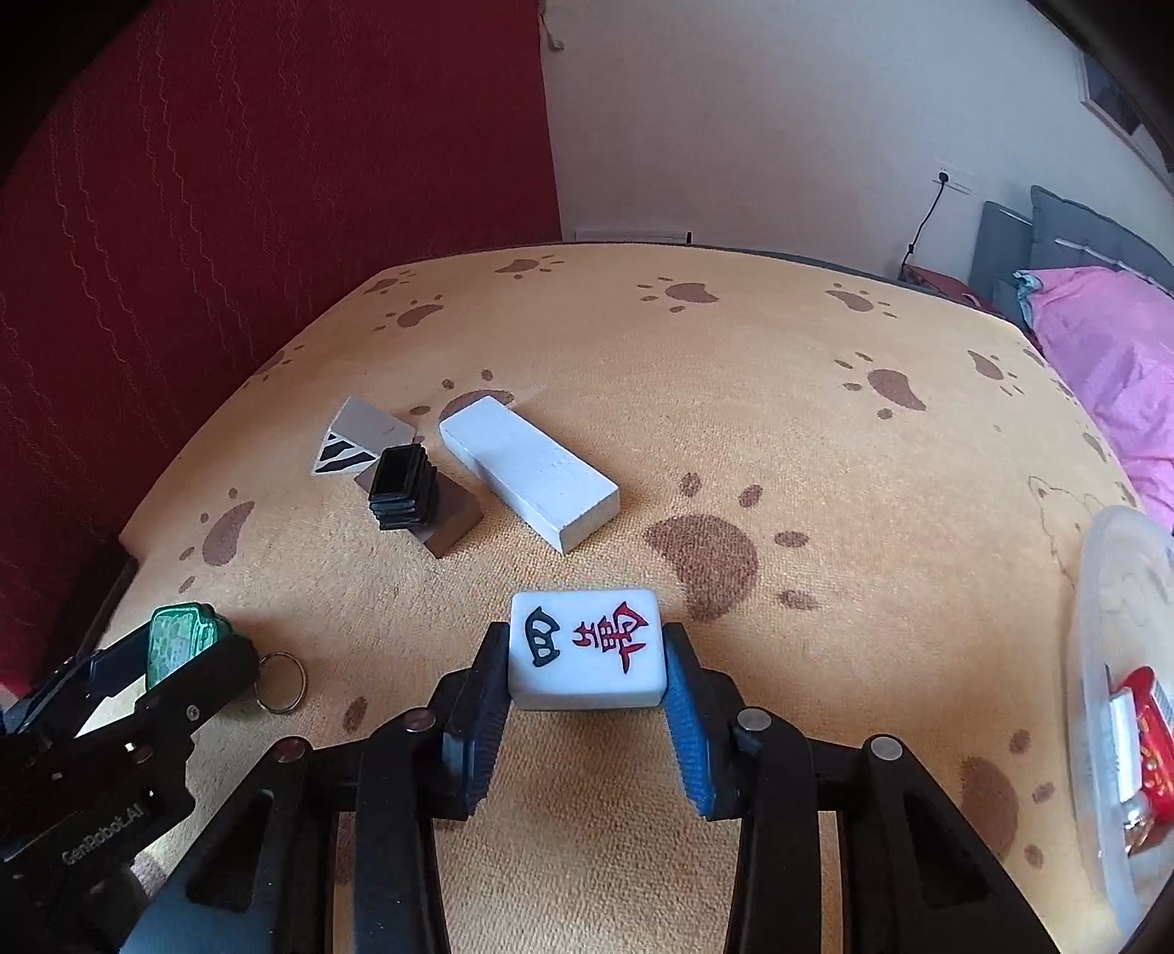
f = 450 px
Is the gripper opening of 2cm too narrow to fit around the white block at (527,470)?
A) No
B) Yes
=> B)
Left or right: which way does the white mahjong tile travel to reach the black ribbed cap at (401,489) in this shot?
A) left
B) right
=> A)
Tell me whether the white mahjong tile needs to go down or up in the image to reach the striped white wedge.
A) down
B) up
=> B)
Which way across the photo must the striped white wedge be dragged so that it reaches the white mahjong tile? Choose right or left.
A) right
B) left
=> A)
